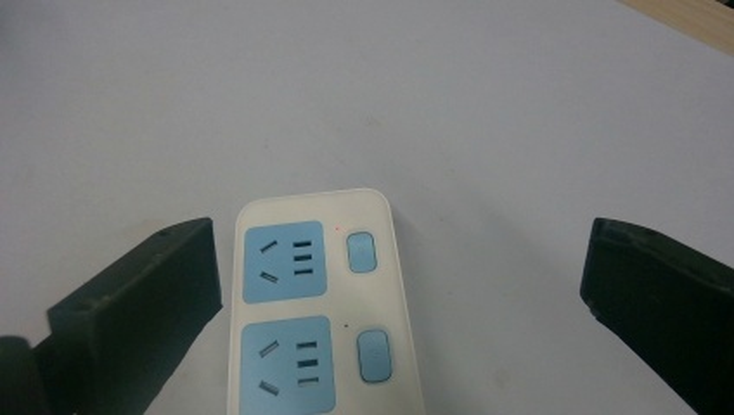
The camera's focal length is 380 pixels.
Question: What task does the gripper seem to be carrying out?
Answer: Reaching for a power strip

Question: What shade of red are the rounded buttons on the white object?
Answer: They're light blue, not red

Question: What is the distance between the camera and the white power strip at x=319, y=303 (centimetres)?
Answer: 14.9 cm

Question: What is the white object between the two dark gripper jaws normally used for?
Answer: It supplies electricity to devices that are plugged into it.

